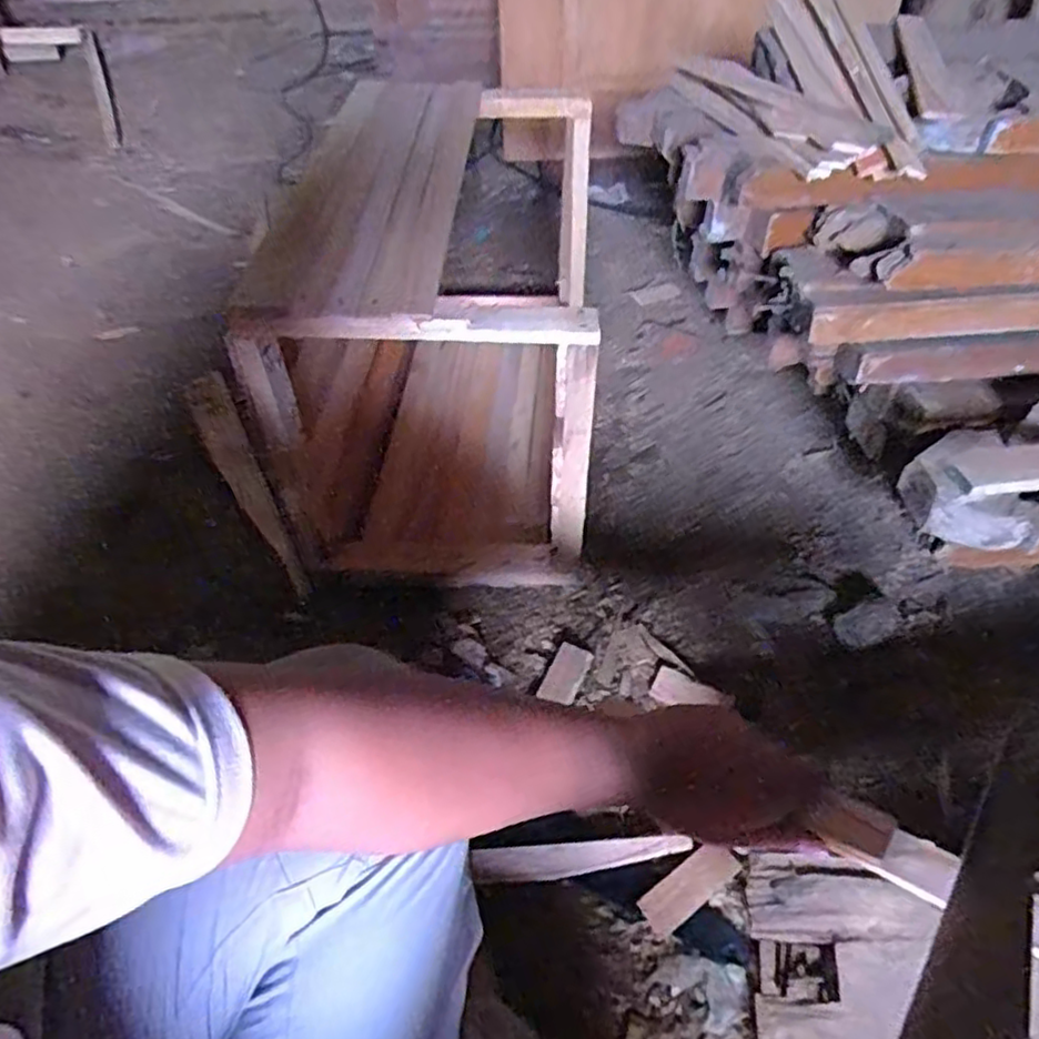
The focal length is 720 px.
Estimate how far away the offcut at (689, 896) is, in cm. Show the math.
Endpoints: (647, 924), (730, 851)
Real span ≈ 9.3 cm
Span in the image = √((730 - 647)² + (924 - 851)²) = 111 px
Depth = focal length × real span / span in the image = 720 × 9.3 / 111 = 60.3 cm
